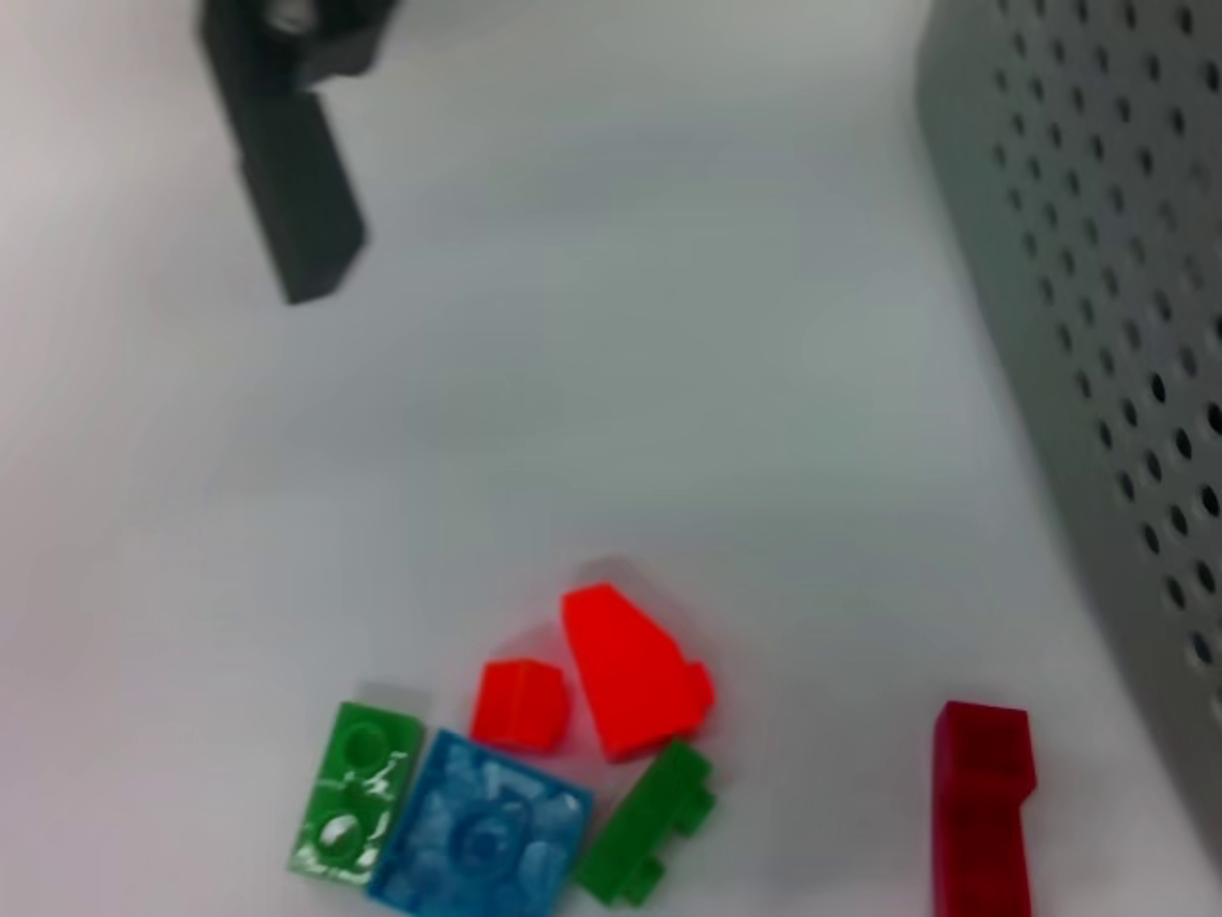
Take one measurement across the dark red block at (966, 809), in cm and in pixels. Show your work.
Physical size ≈ 1.6 cm
Edges: (932, 809), (1020, 809)
Apparent size = 1020 - 932 = 88 px
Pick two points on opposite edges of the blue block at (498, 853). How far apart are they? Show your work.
Physical size ≈ 3.2 cm
Edges: (405, 812), (564, 882)
Apparent size = √((564 - 405)² + (882 - 812)²) = 174 px
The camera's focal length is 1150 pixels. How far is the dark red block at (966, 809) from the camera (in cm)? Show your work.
Distance = focal length × physical size / apparent size = 1150 × 1.6 / 88 = 20.9 cm
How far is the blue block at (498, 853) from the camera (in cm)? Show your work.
Distance = focal length × physical size / apparent size = 1150 × 3.2 / 174 = 21.1 cm
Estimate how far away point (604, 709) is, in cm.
22.1
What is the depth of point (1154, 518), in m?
0.201
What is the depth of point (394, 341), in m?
0.256
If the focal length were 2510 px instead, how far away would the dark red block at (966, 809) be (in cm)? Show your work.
Distance = focal length × physical size / apparent size = 2510 × 1.6 / 88 = 45.6 cm
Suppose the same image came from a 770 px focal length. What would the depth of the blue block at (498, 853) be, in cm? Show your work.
Distance = focal length × physical size / apparent size = 770 × 3.2 / 174 = 14.2 cm
